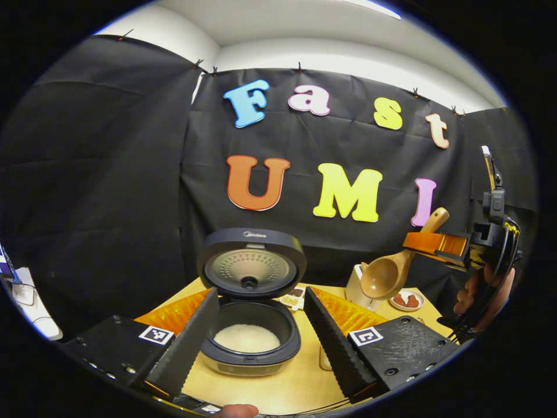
What's the z-distance of the open rice cooker at pixel (250, 337) from the camera?
A: 0.37 meters
B: 0.09 meters
C: 0.18 meters
A: 0.37 meters
What's the z-distance of point (266, 115) from the camera?
A: 0.89 meters
B: 0.41 meters
C: 0.19 meters
A: 0.89 meters
What's the z-distance of point (422, 219) from the camera?
A: 1.32 meters
B: 0.77 meters
C: 0.26 meters
D: 0.44 meters
B: 0.77 meters
